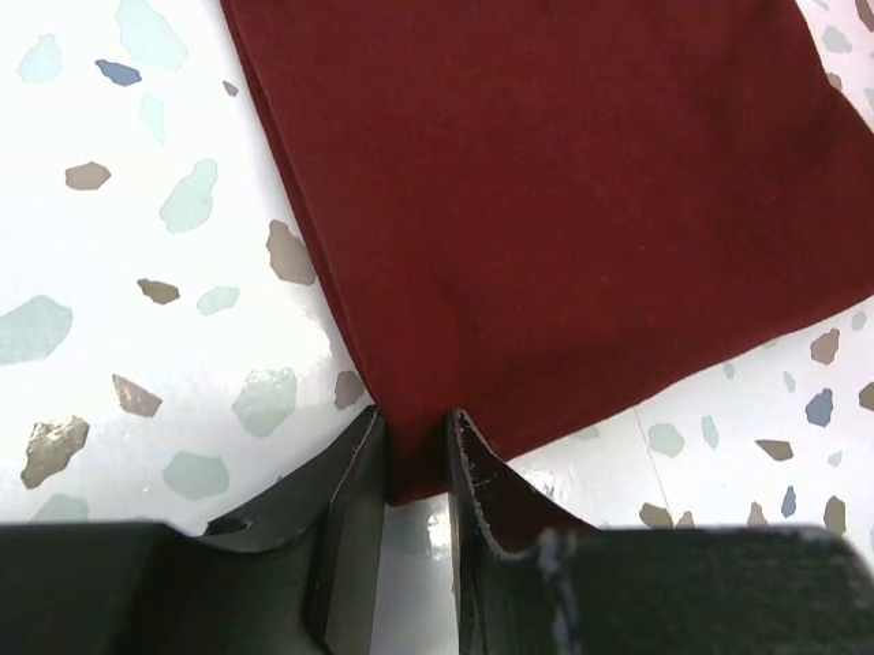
**Question:** If you want to line up with the maroon cloth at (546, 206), is it a left or a right move? Tell me briefly.
**Answer:** Right, as far as I can tell.

**Question:** From the tips of the fingers, how far forward along the approach axis is the maroon cloth? Tell me briefly.
**Answer:** About 0.064 m along the axis.

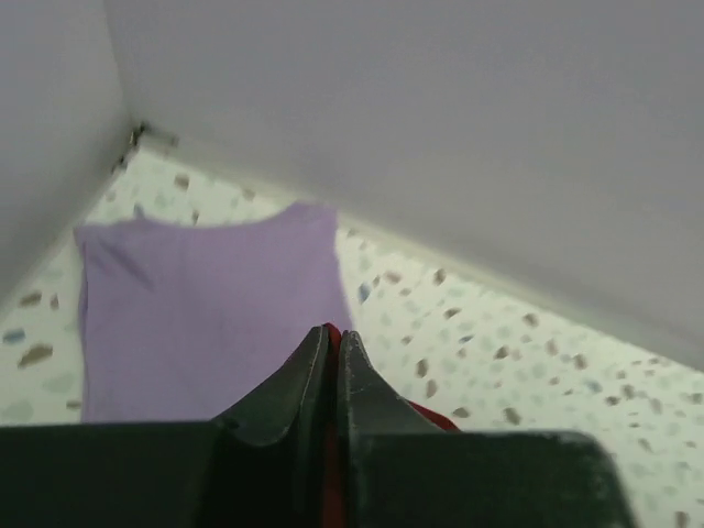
**Question:** If you want to line up with the folded lavender t-shirt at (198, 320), is it a left or a right move? Tell me briefly.
**Answer:** Left, as far as I can tell.

**Question:** From the tips of the fingers, how far forward along the approach axis is the folded lavender t-shirt? Tell me briefly.
**Answer:** About 0.145 m along the axis.

